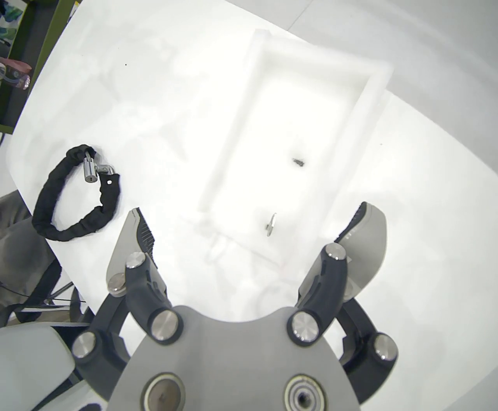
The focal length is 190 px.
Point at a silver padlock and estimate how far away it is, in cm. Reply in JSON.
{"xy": [90, 171], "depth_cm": 30.5}
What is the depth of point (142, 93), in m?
0.320
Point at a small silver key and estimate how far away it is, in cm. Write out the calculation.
Position in the image: (272, 224)
Endpoints: (266, 235), (274, 212)
Apparent span = sqrt((274 - 266)^2 + (235 - 212)^2) = 24 px
Real span ≈ 3.2 cm
Distance from the camera = focal length * real span / apparent span = 190 * 3.2 / 24 = 25.3 cm
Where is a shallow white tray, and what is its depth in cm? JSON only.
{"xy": [373, 82], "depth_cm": 18.3}
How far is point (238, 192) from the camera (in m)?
0.259
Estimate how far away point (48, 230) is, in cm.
36.4
